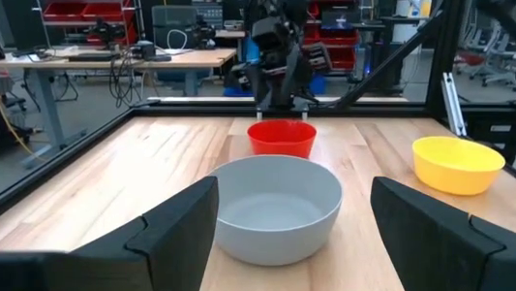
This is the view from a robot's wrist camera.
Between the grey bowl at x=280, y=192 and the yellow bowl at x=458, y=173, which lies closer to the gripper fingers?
The grey bowl.
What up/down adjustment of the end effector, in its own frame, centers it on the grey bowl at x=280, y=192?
Down: 15.9 cm.
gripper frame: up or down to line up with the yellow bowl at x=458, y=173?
Down.
